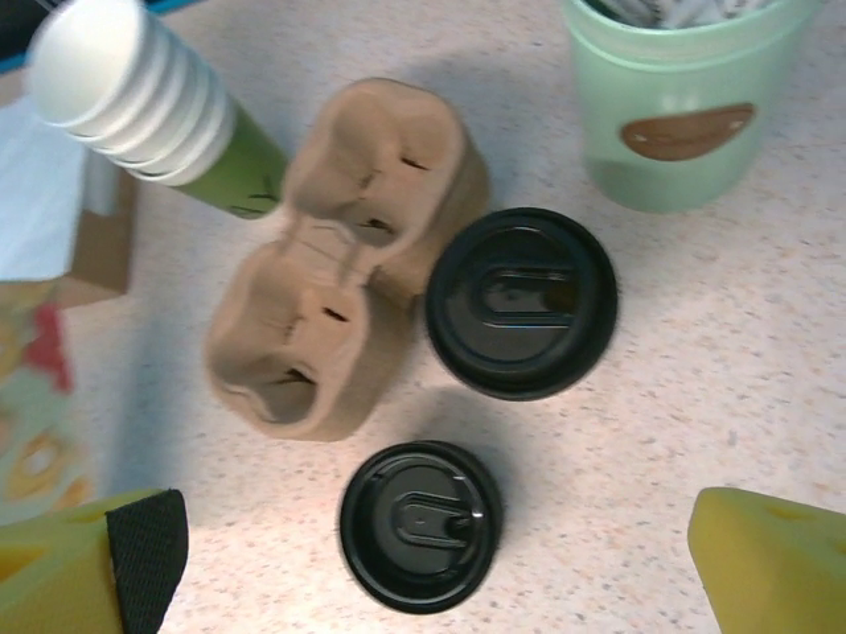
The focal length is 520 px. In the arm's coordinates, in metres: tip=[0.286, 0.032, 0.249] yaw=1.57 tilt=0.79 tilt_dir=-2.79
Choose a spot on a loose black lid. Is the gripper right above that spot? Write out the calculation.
Loose black lid: at (421, 523)
Going straight down, the gripper lands at: (565, 476)
Gap right in the image ≈ -0.078 m
Gap up in the image ≈ -0.024 m
Image right, in the arm's axes = (cos(yaw), sin(yaw)) = (cos(1.57), sin(1.57)) = (0.001, 1.000)
Image up, in the arm's axes = (-sin(yaw), cos(yaw)) = (-1.000, 0.001)
Move = gap right * image right + gap up * image up = -0.078 * (0.001, 1.000) + (-0.024) * (-1.000, 0.001) = (0.024, -0.078) m
New position = tip + move = (0.286, 0.032) + (0.024, -0.078) = (0.310, -0.046) m
Distance to move = sqrt(0.024^2 + (-0.078)^2) = 0.082 m
Lined up (within 0.02 m)? 0.082 >= 0.02, so no
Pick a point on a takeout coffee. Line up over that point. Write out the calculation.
Takeout coffee: at (521, 301)
Going straight down, the gripper lands at: (565, 476)
Gap right in the image ≈ -0.001 m
Gap up in the image ≈ 0.076 m
Image right, in the arm's axes = (cos(yaw), sin(yaw)) = (cos(1.57), sin(1.57)) = (0.001, 1.000)
Image up, in the arm's axes = (-sin(yaw), cos(yaw)) = (-1.000, 0.001)
Move = gap right * image right + gap up * image up = -0.001 * (0.001, 1.000) + 0.076 * (-1.000, 0.001) = (-0.076, -0.001) m
New position = tip + move = (0.286, 0.032) + (-0.076, -0.001) = (0.210, 0.031) m
Distance to move = sqrt((-0.076)^2 + (-0.001)^2) = 0.076 m
Already lined up (within 0.02 m)? 0.076 >= 0.02, so no
